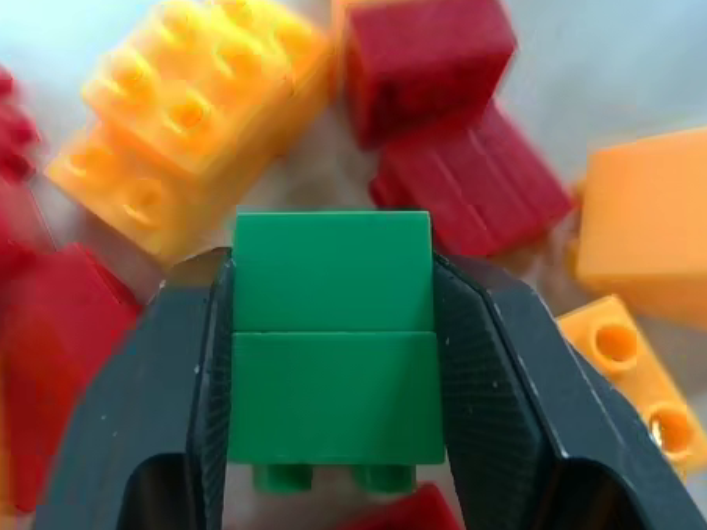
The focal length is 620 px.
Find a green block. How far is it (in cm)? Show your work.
Position in the image: (312, 269)
Opposite edges: (333, 213), (333, 330)
Apparent size = 330 - 213 = 117 px
True size: about 1.8 cm
Depth = focal length * true size / apparent size = 620 * 1.8 / 117 = 9.5 cm
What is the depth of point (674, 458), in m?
0.10
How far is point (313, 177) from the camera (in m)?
0.14
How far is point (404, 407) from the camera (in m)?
0.09
